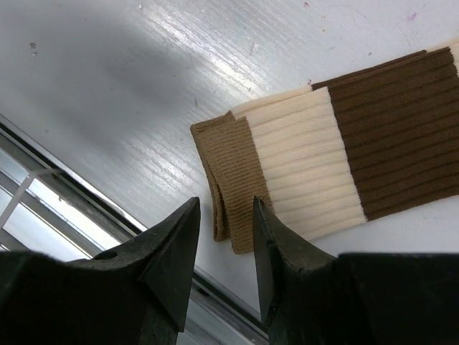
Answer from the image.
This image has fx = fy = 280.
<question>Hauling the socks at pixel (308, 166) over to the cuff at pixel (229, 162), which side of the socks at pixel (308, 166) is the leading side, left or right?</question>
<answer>left</answer>
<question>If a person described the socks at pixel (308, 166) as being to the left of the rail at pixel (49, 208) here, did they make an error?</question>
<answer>yes</answer>
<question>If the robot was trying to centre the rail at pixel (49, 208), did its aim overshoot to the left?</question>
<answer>no</answer>
